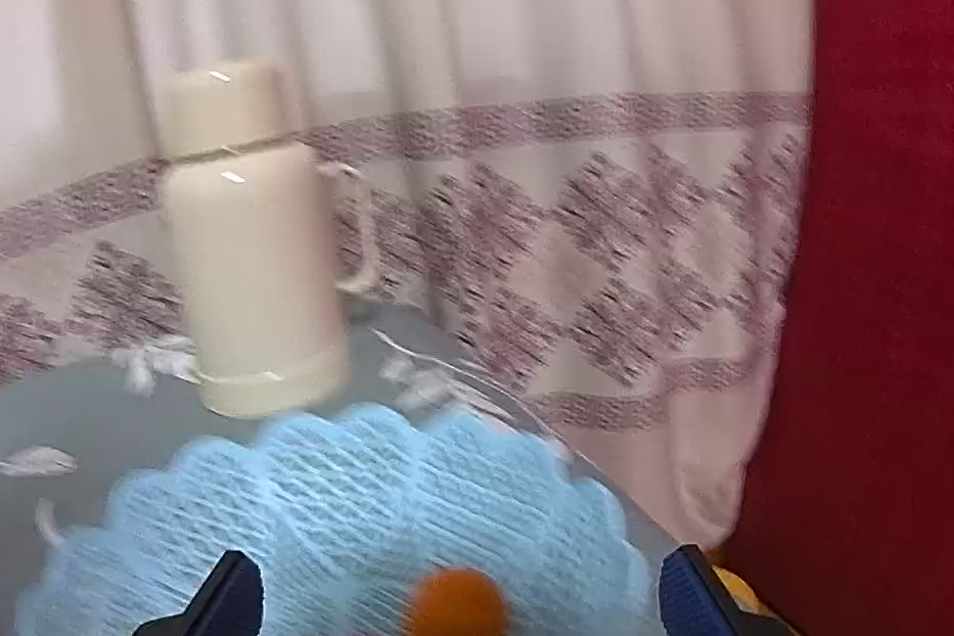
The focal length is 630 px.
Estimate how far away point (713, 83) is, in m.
0.76
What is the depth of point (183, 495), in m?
0.26
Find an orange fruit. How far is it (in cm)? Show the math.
Position in the image: (458, 610)
Edge pixels: (406, 618), (508, 618)
Size in pixels = 508 - 406 = 102 px
Actual size ≈ 3.5 cm
Distance from the camera = focal length × actual size / size in pixels = 630 × 3.5 / 102 = 21.6 cm
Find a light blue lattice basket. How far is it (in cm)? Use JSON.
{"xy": [356, 505], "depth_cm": 28.5}
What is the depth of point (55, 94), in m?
0.50
